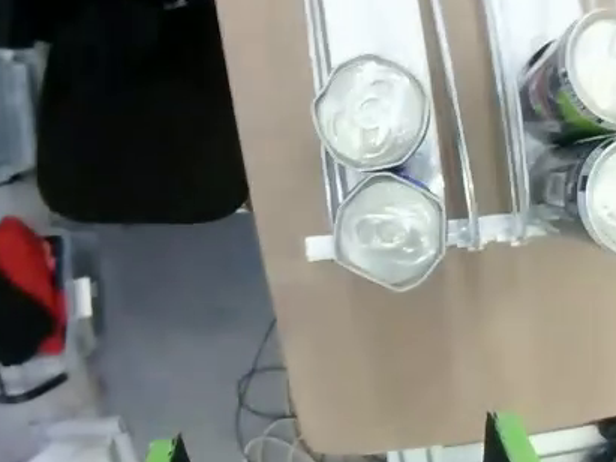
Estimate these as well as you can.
Q: Checking: how far is the surface at [336, 323] from my camera right now (inches)? Round it. Digits only.
A: 15
Q: In this image, is the surface at [149, 423] over 130 inches away from the camera?
A: No.
Q: Say which is nearer to the lens: the surface at [9, 272] or the surface at [517, 95].
A: surface at [517, 95]
Q: The surface at [53, 264] and the surface at [231, 75]: which one is nearer to the camera?
A: surface at [231, 75]
Q: how far between the surface at [436, 330] and the surface at [9, 272]
Measure in inches. Round it. Digits only.
A: 48
